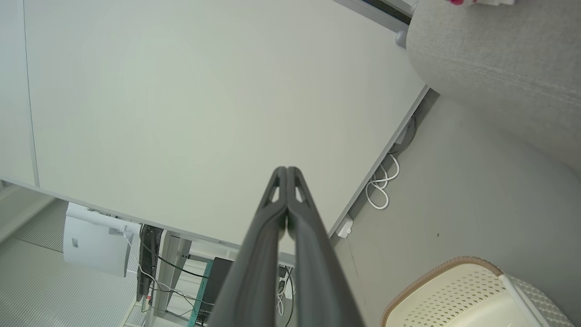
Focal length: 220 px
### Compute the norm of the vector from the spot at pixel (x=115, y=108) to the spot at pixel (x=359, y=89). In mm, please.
Roughly 765 millimetres in a straight line.

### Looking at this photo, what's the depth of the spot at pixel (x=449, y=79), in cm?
The camera is 29.6 centimetres from the spot at pixel (x=449, y=79).

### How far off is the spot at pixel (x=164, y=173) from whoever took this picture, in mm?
The camera is 801 millimetres from the spot at pixel (x=164, y=173).

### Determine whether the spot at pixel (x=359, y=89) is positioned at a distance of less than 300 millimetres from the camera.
no

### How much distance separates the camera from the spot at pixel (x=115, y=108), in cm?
68.2 centimetres, roughly.

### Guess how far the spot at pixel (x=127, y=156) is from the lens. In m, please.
The depth is 0.763 metres.

